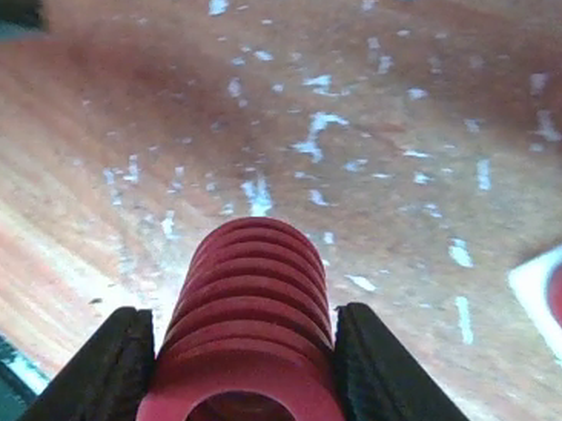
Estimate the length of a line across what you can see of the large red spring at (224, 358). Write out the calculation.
True span ≈ 2.5 cm
Endpoints: (158, 358), (330, 358)
Apparent span = 330 − 158 = 172 px
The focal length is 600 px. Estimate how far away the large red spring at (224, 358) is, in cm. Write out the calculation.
Distance = focal length × true span / apparent span = 600 × 2.5 / 172 = 8.7 cm
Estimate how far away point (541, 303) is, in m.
0.233
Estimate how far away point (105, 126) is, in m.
0.344
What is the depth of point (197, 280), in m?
0.105
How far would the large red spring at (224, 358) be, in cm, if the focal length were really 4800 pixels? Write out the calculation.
Distance = focal length × true span / apparent span = 4800 × 2.5 / 172 = 69.8 cm
